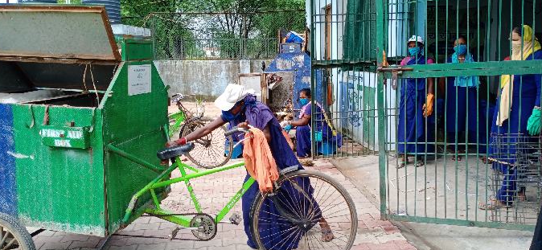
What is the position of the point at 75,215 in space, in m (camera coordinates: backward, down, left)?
(-3.43, 0.63, 1.35)

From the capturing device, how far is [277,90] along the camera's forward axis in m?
10.0

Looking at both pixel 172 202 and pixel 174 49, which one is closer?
pixel 172 202

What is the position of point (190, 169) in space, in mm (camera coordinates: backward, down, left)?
(-4081, 362, 656)

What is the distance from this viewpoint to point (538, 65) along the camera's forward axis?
3821 mm

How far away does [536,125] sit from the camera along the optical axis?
435cm

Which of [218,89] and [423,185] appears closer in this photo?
[423,185]

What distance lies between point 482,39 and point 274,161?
22.1 feet

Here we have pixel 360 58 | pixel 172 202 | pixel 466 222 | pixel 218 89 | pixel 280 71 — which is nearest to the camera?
pixel 466 222

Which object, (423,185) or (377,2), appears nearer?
(377,2)

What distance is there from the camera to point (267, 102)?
31.9ft

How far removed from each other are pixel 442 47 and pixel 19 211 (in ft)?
23.5

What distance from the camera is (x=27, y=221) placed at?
3550mm

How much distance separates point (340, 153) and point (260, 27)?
1003cm

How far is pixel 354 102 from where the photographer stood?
872 cm

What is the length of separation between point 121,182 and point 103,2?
3.57 m

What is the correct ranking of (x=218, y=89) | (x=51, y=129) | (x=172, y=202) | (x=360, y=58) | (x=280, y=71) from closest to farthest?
(x=51, y=129) < (x=172, y=202) < (x=360, y=58) < (x=280, y=71) < (x=218, y=89)

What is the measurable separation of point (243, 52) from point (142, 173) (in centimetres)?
1285

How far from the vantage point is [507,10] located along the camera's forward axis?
27.5ft

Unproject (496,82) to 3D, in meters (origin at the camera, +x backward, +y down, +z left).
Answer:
(-8.55, -0.73, -3.87)

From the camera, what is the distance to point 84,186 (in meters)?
3.38

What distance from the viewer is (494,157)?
473 cm

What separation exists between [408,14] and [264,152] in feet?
15.0
